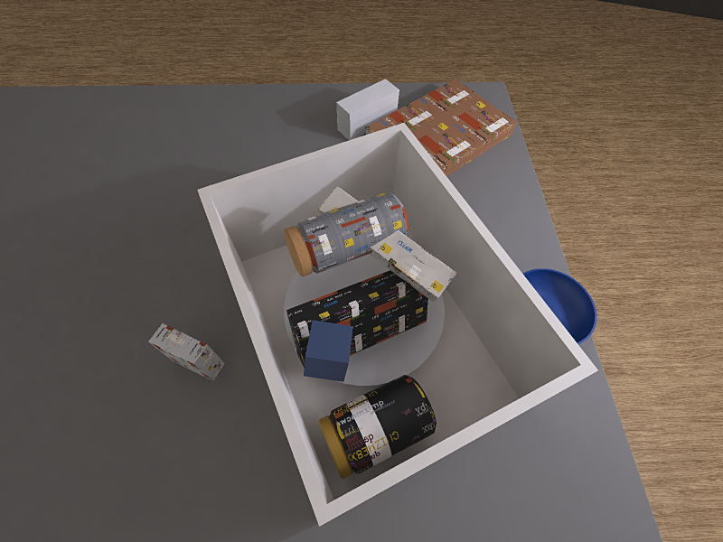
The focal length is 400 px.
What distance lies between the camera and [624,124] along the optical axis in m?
1.754

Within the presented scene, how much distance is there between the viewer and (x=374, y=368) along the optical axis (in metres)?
0.549

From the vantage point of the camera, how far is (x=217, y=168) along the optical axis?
2.466 ft

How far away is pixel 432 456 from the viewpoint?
1.159ft

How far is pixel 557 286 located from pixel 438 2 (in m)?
2.247

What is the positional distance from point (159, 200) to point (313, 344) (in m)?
0.465

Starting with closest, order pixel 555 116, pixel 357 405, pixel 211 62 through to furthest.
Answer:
pixel 357 405
pixel 555 116
pixel 211 62

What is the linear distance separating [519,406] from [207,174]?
2.132 ft

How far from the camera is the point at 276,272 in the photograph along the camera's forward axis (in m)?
0.637

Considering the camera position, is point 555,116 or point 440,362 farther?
point 555,116

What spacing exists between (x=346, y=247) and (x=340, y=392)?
0.686ft

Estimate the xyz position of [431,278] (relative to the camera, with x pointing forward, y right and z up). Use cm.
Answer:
(47.6, 8.4, -0.9)

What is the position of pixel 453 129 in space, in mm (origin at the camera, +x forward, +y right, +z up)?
(767, 177, 273)

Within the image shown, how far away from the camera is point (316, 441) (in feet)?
1.681

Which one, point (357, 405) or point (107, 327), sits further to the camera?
point (107, 327)

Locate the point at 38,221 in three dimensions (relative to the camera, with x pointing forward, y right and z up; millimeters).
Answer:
(683, -556, 85)

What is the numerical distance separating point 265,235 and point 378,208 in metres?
0.220

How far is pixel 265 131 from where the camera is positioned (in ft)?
2.638

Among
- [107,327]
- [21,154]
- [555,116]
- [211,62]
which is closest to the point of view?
[107,327]

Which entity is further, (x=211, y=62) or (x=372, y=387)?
(x=211, y=62)

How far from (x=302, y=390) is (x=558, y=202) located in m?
1.358

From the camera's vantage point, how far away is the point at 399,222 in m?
0.485

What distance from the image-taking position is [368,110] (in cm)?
76.2
